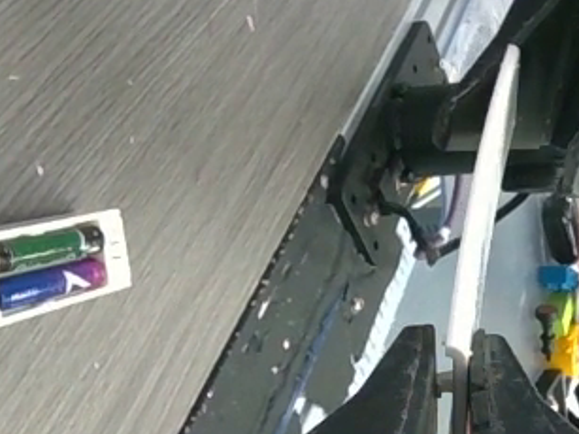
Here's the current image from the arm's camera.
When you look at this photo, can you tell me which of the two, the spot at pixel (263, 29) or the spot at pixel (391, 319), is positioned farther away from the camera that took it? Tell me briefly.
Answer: The farther one is the spot at pixel (391, 319).
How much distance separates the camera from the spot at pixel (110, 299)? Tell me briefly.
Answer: Approximately 34.5 centimeters.
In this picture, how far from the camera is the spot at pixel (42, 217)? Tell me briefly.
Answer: It's 32.0 centimeters away.
